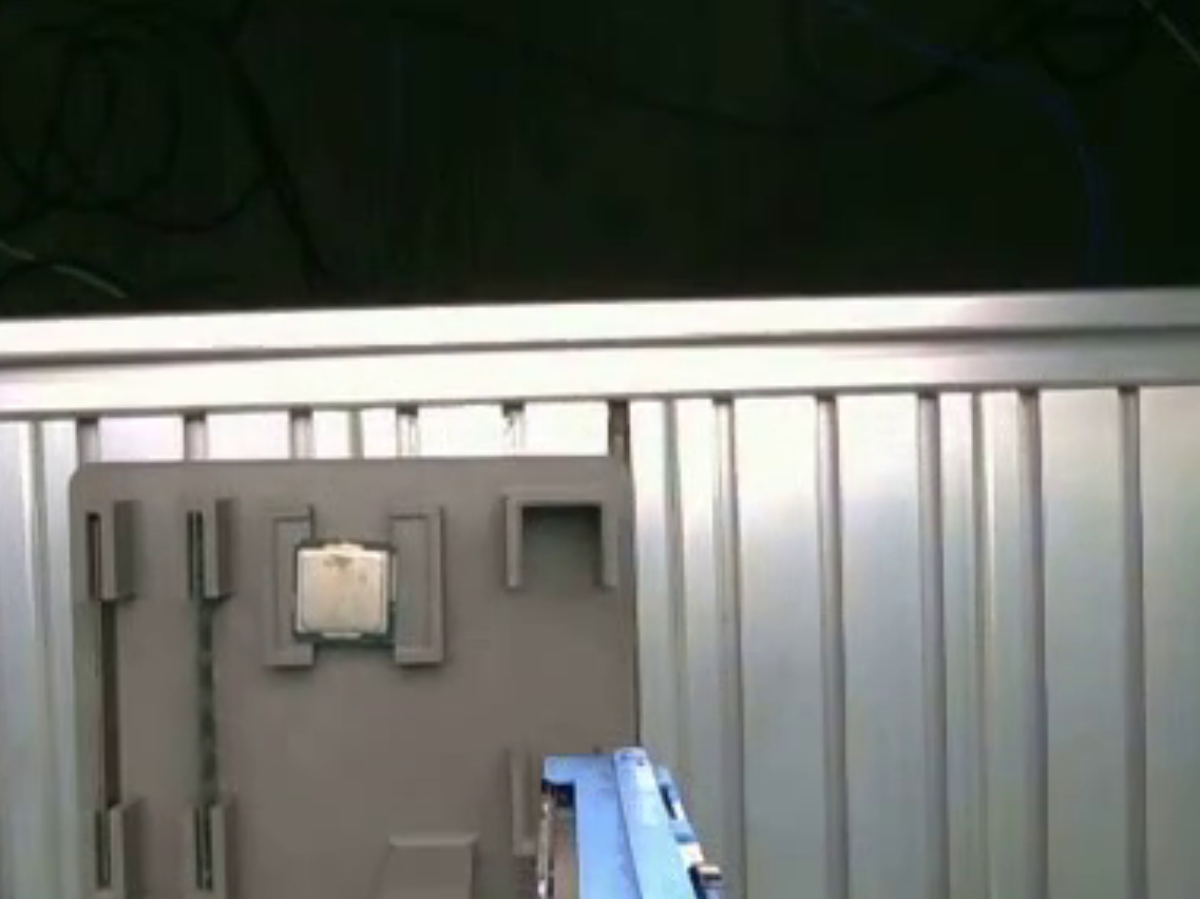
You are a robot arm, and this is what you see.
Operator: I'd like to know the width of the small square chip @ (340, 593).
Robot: ~3.4cm.
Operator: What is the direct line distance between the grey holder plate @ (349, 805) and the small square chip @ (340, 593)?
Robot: ~8.1cm.
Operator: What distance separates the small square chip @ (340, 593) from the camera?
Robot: ~45.4cm.
